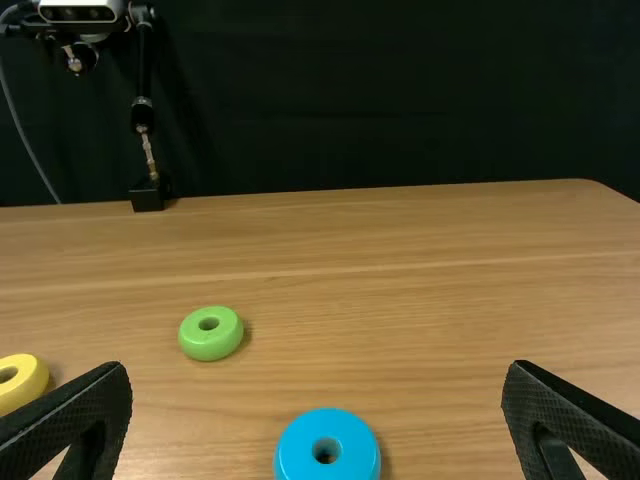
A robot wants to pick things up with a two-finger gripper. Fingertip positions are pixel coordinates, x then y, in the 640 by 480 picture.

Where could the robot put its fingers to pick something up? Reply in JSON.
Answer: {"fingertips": [[167, 351], [255, 327]]}

